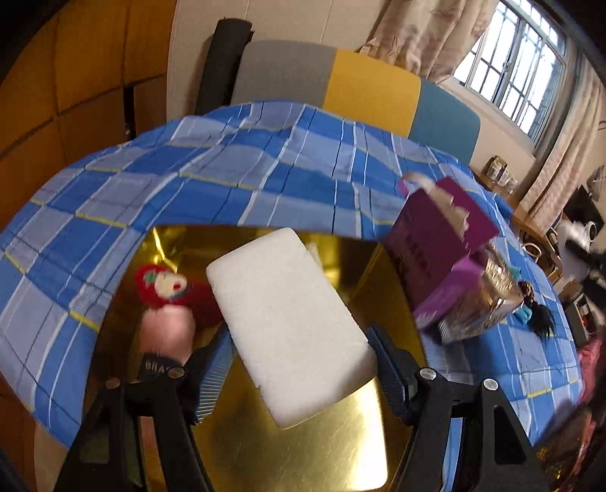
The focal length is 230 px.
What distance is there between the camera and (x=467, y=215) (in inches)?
6.63

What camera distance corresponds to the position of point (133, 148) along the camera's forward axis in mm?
470

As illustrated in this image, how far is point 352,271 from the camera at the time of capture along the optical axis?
28.9 centimetres

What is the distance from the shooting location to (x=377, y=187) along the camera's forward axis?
53.3 cm

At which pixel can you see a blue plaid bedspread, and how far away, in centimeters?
(227, 178), 39.8 centimeters

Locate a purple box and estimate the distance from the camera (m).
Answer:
[443, 246], 0.179 m

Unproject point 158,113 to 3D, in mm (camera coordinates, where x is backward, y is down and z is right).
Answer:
(-908, -837, -790)

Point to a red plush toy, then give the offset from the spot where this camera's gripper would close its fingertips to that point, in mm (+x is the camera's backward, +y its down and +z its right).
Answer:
[167, 288], offset (-59, -13, -123)

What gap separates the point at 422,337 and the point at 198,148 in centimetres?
59.5

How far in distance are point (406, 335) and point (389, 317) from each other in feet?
0.122

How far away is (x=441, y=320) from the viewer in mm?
243

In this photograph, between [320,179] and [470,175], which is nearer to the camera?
[320,179]

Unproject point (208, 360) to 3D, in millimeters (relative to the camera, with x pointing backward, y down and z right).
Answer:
(-79, 37, -36)

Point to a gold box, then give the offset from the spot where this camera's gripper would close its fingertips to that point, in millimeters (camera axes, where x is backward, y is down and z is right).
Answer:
(341, 435), offset (-36, 121, 37)

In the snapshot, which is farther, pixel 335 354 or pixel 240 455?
pixel 240 455

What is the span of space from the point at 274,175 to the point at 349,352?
399mm

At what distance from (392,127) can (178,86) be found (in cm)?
116.8

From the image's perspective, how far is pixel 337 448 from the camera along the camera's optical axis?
158 millimetres

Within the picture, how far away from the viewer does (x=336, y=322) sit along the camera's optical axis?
4.17 inches

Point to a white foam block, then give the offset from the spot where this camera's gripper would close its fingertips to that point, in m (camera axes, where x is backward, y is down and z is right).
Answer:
[288,318], offset (0.024, -0.009, -0.006)

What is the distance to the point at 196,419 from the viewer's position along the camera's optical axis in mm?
56

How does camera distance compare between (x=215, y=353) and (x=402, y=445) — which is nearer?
(x=215, y=353)
